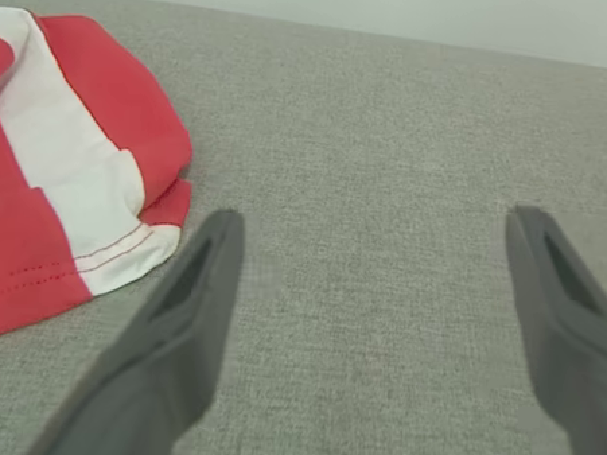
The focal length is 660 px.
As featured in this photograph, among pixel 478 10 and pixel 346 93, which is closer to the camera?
pixel 346 93

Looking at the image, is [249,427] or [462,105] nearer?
[249,427]

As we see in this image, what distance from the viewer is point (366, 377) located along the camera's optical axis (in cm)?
22.7

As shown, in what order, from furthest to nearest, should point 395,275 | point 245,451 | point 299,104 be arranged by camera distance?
point 299,104
point 395,275
point 245,451

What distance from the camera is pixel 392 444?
211 millimetres

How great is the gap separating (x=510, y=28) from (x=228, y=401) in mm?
527

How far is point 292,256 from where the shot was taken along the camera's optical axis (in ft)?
0.865

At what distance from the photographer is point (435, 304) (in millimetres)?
250

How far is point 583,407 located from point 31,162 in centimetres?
26.3

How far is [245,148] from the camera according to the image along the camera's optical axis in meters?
0.313

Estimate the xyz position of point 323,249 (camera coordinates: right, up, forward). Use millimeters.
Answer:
(9, -9, 267)

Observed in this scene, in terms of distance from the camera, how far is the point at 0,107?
321 mm

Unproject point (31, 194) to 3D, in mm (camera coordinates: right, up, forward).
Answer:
(-101, 13, 255)

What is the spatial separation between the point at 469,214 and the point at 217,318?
21.6cm

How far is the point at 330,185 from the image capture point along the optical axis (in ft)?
0.975

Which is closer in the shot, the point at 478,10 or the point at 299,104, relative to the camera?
the point at 299,104

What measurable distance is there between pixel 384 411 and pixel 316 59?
0.248 m

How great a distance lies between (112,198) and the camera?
0.255 m

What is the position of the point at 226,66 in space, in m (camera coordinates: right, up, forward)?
(-0.044, 0.093, 0.383)

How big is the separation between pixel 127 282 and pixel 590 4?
0.542m

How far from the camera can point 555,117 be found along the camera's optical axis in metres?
0.376

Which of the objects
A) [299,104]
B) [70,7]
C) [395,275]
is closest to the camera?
[395,275]

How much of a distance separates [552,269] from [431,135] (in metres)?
0.256
